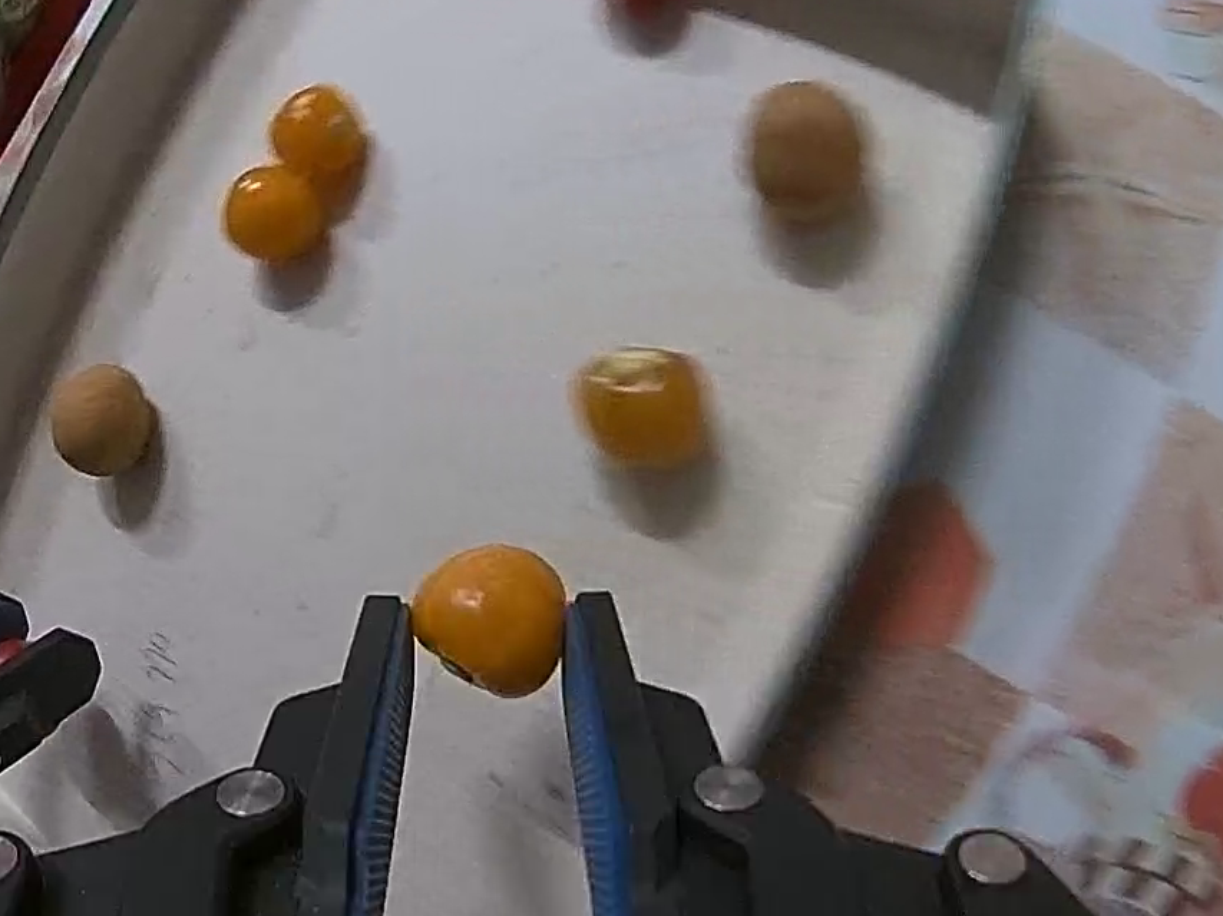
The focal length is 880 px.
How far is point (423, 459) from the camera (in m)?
0.181
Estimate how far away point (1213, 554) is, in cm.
12.2
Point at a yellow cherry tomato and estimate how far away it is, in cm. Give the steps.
Location: (491, 612)
Edges: (460, 675), (528, 552)
Apparent size = sqrt((528 - 460)^2 + (675 - 552)^2) = 141 px
Actual size ≈ 1.9 cm
Distance = focal length * actual size / apparent size = 880 * 1.9 / 141 = 11.9 cm
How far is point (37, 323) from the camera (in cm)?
22.6
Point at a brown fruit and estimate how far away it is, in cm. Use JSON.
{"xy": [802, 152], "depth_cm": 14.4}
